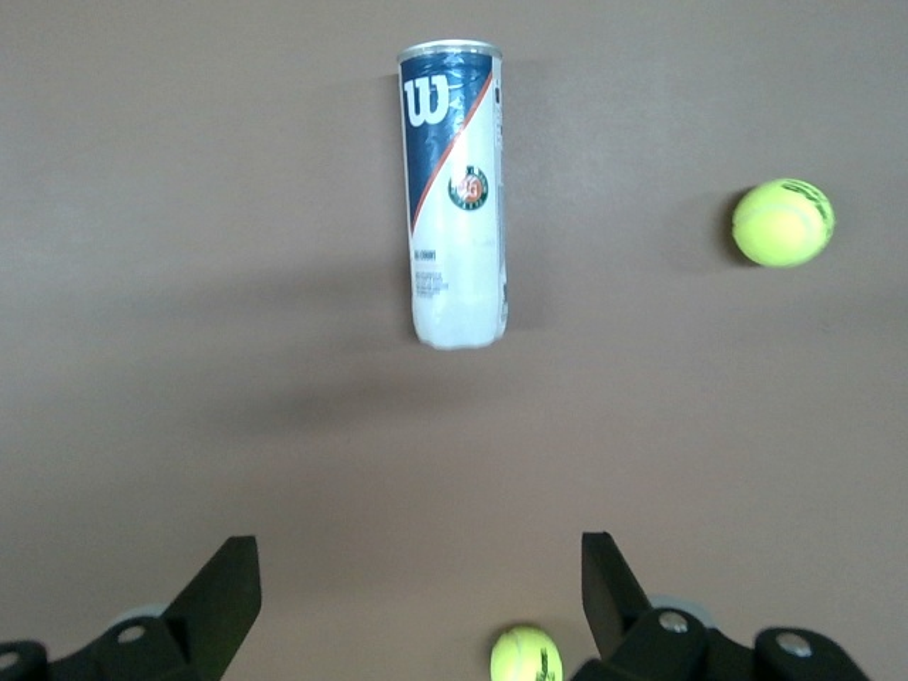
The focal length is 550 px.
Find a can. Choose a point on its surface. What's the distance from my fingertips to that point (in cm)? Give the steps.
Where the fingertips would meet: at (421, 542), depth ≈ 16.4 cm
Can: at (449, 77), depth ≈ 35.7 cm
Forward = object depth - fingertip depth = 35.7 - 16.4 = 19.3 cm
Right of the fingertips ≈ 0.5 cm
Down from the fingertips ≈ -23.3 cm
Straight-line distance = √(forward² + right² + down²) = √(19.3² + 0.5² + (-23.3)²) = 30.3 cm
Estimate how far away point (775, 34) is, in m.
0.422
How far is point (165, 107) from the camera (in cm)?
43.3
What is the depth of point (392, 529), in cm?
52.1
